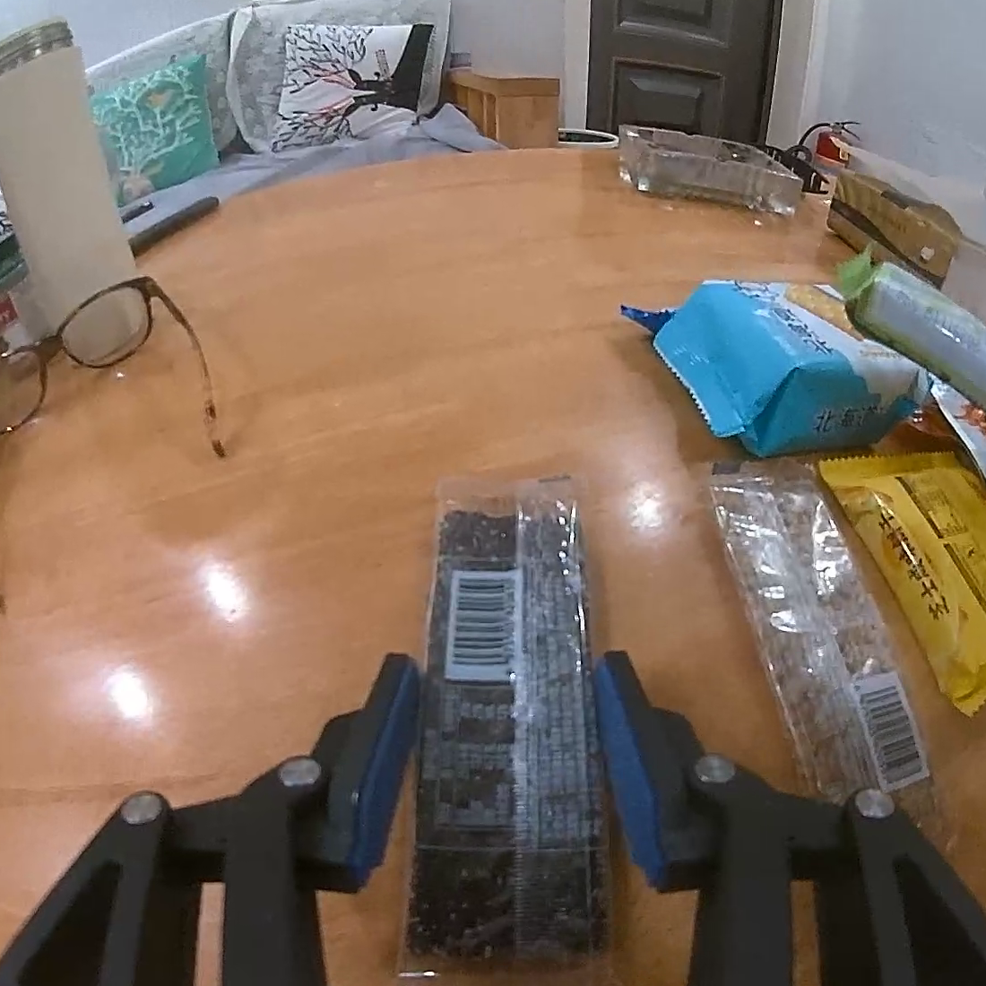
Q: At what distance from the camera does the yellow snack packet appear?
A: 13.7 cm.
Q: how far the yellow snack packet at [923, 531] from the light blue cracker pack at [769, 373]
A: 7.2 cm.
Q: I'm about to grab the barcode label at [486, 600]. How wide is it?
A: 1.7 cm.
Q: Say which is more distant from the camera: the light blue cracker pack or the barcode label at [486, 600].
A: The light blue cracker pack.
